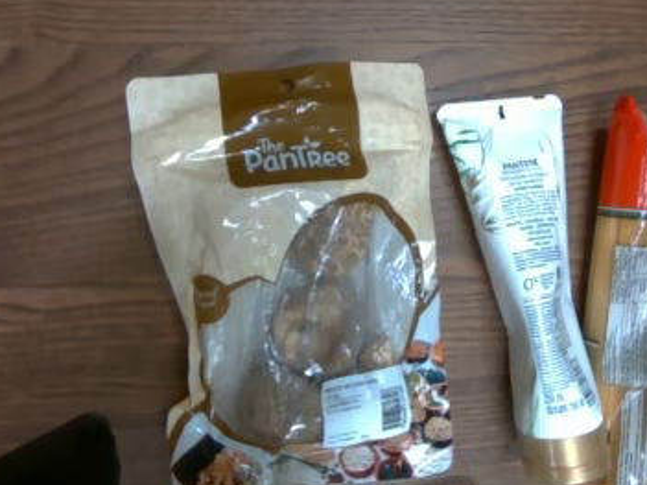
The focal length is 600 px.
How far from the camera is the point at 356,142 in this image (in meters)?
0.316

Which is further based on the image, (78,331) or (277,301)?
(78,331)

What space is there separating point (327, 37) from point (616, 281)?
21.1 cm

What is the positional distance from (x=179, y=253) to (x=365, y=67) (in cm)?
13.7

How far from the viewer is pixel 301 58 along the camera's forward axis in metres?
0.334

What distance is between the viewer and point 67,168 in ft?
1.089

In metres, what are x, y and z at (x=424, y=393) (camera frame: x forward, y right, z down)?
(0.329, 0.057, 0.084)

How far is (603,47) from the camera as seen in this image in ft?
1.116

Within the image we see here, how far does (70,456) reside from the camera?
9.0 centimetres

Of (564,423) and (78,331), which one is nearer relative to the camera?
(564,423)

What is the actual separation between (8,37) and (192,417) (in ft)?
0.696

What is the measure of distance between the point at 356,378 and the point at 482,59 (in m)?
0.194

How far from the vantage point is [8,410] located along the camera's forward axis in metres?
0.336

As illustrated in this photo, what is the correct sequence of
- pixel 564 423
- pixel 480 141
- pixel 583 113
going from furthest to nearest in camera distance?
pixel 583 113
pixel 480 141
pixel 564 423

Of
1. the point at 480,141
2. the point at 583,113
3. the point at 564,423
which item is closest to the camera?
the point at 564,423

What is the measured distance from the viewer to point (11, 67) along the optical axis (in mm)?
329

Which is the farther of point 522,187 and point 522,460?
point 522,460

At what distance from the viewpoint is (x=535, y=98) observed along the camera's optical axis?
1.083ft

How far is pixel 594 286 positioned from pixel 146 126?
25.4cm

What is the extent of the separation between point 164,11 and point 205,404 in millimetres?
204

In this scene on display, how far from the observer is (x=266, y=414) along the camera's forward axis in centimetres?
31.1

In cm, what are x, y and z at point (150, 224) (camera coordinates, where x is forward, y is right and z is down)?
(30.5, -8.1, -0.9)

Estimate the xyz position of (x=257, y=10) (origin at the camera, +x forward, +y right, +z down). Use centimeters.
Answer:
(33.2, -3.5, -12.6)
